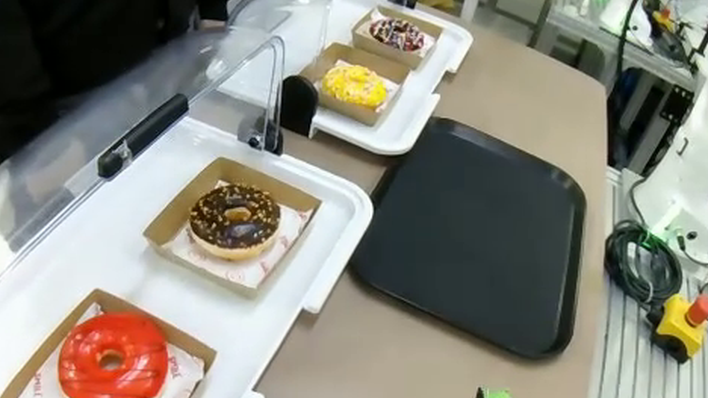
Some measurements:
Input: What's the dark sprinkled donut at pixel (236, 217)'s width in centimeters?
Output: 9.0 centimetres
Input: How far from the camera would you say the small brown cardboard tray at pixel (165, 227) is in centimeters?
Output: 52.7 centimetres
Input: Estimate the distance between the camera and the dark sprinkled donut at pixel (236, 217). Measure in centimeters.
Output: 53.9 centimetres
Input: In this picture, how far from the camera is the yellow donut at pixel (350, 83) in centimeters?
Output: 71.5 centimetres
